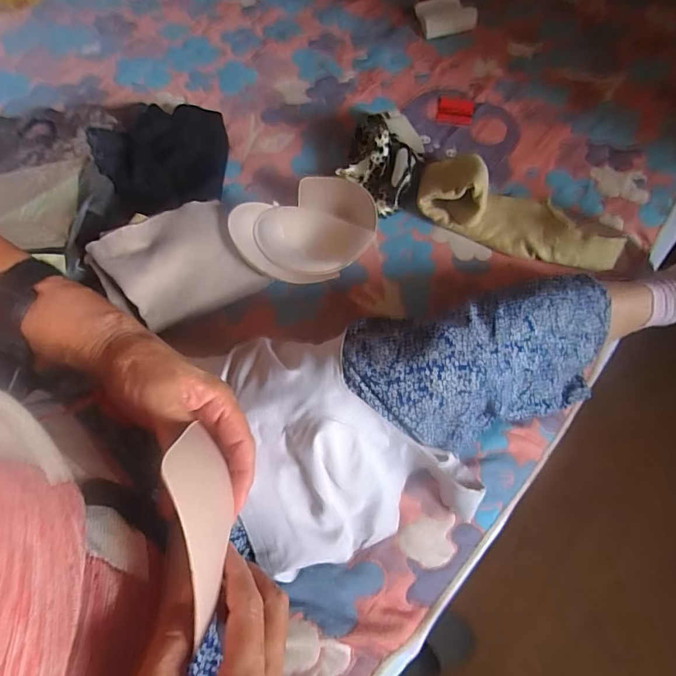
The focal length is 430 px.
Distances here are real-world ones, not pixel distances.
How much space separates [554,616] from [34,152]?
129.0 cm

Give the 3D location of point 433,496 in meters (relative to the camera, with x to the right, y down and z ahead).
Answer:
(0.101, 0.167, 0.452)

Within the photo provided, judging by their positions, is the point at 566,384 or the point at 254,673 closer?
the point at 254,673

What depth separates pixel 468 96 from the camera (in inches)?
31.00

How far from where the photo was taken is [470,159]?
0.617 metres

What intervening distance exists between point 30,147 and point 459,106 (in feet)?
2.414

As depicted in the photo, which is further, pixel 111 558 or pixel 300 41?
pixel 300 41

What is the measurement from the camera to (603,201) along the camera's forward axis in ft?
2.171

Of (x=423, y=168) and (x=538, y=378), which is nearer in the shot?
(x=538, y=378)

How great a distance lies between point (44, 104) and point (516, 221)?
0.826 m

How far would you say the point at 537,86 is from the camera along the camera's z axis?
31.85 inches

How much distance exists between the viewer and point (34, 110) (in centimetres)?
74.8

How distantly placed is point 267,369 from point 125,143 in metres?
0.477

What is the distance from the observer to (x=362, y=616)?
403 mm

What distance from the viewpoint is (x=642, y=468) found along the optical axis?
93.5cm

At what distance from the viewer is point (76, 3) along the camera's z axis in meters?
0.976

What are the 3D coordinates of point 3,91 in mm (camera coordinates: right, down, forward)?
(-603, -444, 772)

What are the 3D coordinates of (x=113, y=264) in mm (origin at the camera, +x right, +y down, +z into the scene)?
(-257, -85, 491)

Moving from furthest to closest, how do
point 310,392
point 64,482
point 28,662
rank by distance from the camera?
point 310,392, point 64,482, point 28,662

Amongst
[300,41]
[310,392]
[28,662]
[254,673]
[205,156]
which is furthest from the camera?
[300,41]

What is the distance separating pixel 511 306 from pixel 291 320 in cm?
27.7

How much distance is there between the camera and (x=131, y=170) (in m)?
0.637

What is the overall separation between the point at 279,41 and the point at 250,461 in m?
0.909
